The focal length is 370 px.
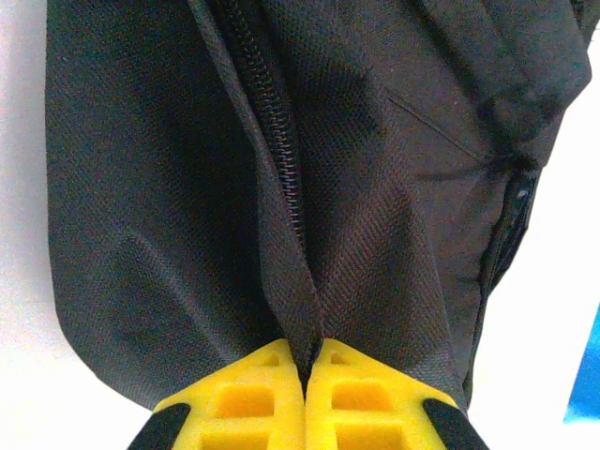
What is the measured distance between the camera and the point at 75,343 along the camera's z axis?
0.416 ft

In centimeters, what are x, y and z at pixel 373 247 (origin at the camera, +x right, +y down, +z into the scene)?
(2.4, 0.8, 11.9)

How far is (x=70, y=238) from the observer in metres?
0.114

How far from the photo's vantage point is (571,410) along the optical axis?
0.607m

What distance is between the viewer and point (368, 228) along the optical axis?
0.385 feet

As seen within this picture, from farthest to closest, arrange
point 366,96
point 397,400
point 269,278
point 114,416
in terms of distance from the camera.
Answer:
point 114,416
point 366,96
point 269,278
point 397,400

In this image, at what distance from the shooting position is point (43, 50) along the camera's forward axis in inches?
4.43

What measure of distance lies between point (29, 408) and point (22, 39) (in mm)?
125

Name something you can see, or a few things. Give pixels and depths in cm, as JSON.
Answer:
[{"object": "black coil zipper", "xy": [281, 159], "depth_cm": 9.9}]

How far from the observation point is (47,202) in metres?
0.122

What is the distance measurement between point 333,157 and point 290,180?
22 mm

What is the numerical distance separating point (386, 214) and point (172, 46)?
8.5 cm

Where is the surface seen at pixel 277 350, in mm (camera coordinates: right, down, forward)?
(-5, 29, 85)

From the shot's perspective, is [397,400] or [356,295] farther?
[356,295]

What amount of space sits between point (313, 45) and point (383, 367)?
8.8cm

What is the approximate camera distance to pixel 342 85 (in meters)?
0.113

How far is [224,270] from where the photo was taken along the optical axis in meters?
0.120
